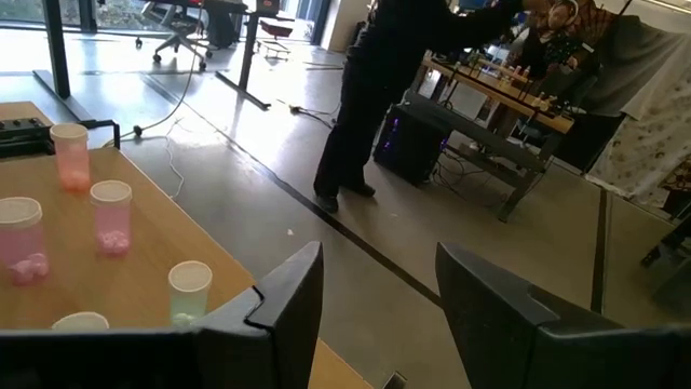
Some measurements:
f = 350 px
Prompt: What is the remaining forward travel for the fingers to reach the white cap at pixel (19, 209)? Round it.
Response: 11 cm

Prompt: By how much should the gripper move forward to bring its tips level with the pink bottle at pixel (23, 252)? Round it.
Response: 11 cm

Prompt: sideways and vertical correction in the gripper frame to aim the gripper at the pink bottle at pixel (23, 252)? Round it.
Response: 24 cm to the left, 6 cm down

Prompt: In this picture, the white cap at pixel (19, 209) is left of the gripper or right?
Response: left

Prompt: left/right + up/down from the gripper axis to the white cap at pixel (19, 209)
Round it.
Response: 23 cm to the left, 3 cm down

